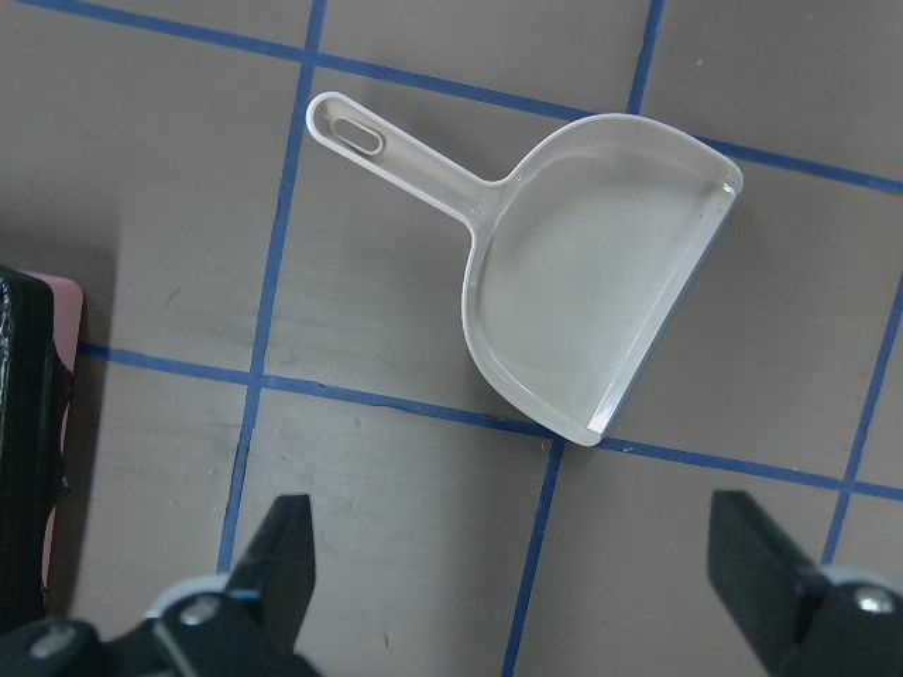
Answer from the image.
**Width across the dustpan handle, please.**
1.3 in

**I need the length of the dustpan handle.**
5.6 in

